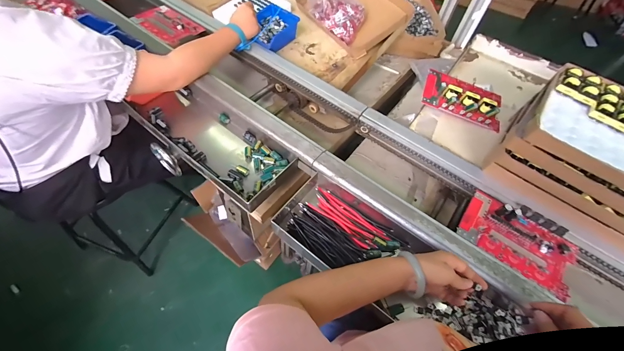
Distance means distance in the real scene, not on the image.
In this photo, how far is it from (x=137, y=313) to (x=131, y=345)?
0.355ft

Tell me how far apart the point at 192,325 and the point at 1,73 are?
941 millimetres

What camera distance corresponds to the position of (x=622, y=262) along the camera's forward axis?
504 mm

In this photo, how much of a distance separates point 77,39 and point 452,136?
78.8 centimetres

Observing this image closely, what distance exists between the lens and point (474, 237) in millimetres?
538

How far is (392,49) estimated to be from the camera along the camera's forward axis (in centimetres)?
95.0

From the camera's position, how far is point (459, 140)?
2.117 feet

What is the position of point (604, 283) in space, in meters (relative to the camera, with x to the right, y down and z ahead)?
(0.621, 0.230, 0.581)

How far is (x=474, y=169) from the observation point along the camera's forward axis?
597 millimetres

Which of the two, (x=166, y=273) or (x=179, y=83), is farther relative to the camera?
(x=166, y=273)

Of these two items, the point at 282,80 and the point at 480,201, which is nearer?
the point at 480,201

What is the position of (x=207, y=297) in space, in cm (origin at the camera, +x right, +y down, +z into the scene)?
(-41.7, 48.9, 109.1)

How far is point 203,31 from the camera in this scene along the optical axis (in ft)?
2.70

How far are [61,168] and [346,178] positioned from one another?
68.4 cm

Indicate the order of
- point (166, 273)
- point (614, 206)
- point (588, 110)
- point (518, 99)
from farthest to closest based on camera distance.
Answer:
point (166, 273), point (518, 99), point (588, 110), point (614, 206)

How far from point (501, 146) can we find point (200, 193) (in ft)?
3.05

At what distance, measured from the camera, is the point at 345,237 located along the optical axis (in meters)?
0.54

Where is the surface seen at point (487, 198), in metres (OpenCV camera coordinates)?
(0.367, 0.047, 0.572)

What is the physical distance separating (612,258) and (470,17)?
88.1cm

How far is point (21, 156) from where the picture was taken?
0.60m

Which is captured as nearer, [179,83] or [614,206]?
[614,206]

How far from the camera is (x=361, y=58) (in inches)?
31.65

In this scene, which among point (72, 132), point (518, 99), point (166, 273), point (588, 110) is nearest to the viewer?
point (588, 110)
